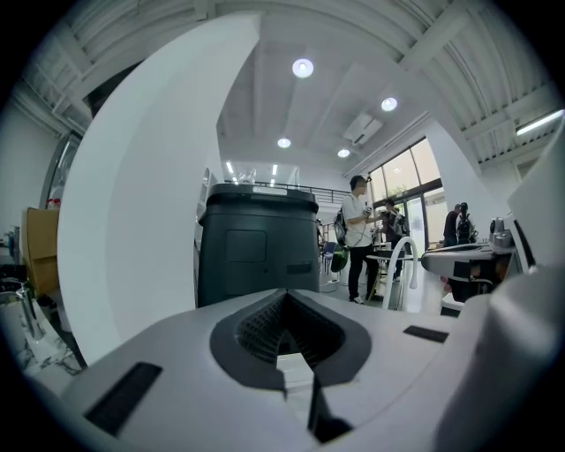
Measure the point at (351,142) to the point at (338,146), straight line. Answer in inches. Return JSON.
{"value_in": 24.0}
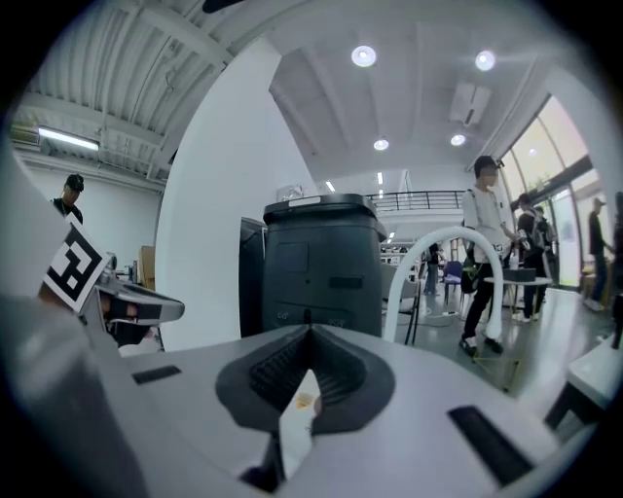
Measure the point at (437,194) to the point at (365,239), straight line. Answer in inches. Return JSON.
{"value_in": 240.7}
